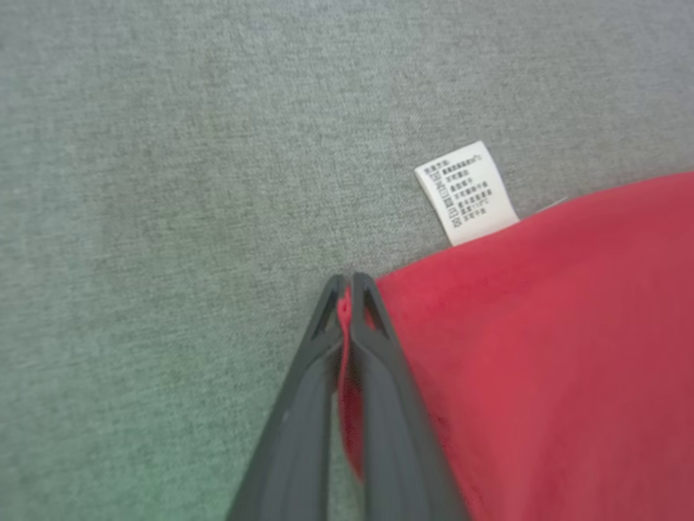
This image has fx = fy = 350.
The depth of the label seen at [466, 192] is 0.115 m.
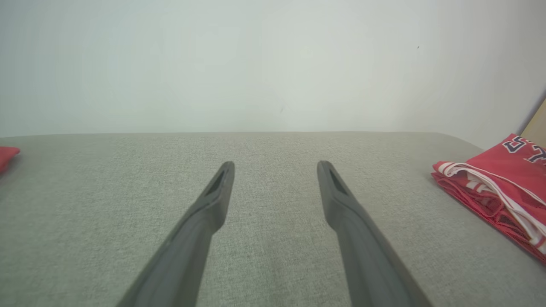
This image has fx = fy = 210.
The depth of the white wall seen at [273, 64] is 0.483 m.
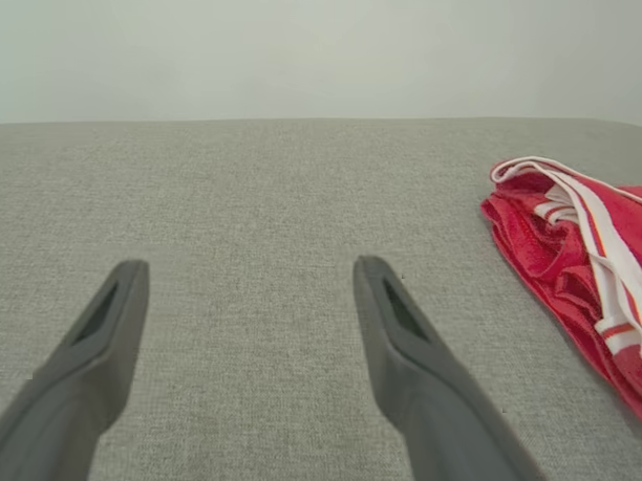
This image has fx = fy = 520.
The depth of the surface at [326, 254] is 0.269 m.
